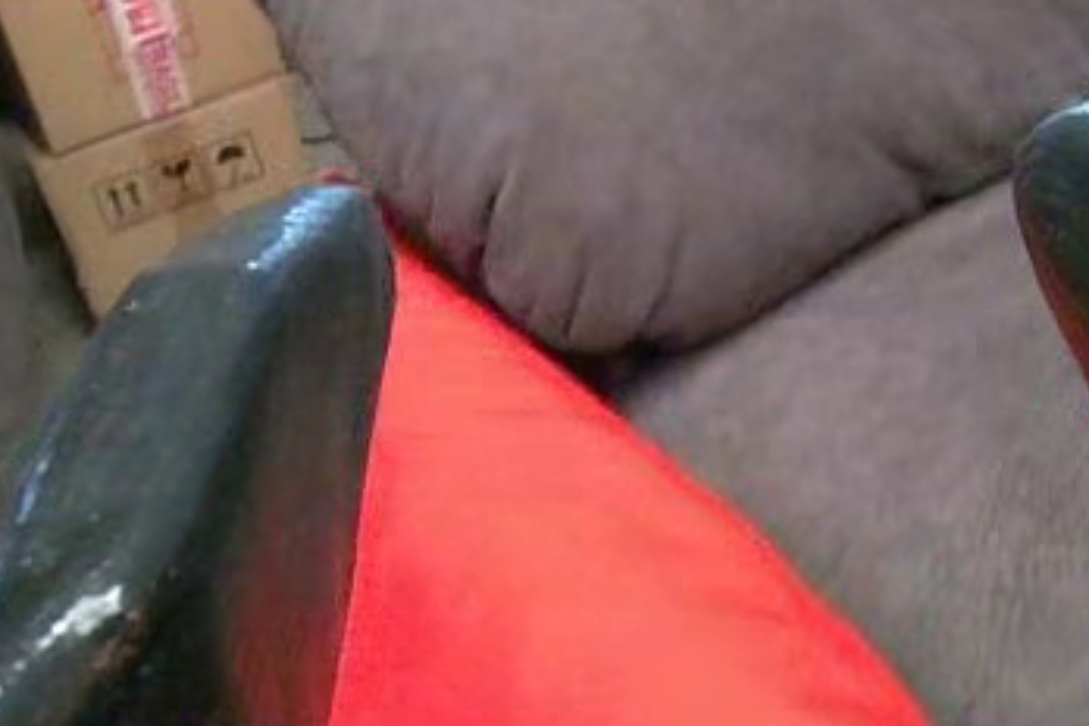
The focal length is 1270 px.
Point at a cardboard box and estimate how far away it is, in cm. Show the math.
Location: (132, 195)
Edge pixels: (61, 233), (304, 162)
Apparent size = sqrt((304 - 61)^2 + (233 - 162)^2) = 253 px
Actual size: about 22.6 cm
Distance = focal length * actual size / apparent size = 1270 * 22.6 / 253 = 113.4 cm
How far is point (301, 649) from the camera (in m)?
0.073
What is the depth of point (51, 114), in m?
1.081
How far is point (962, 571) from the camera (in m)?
0.317
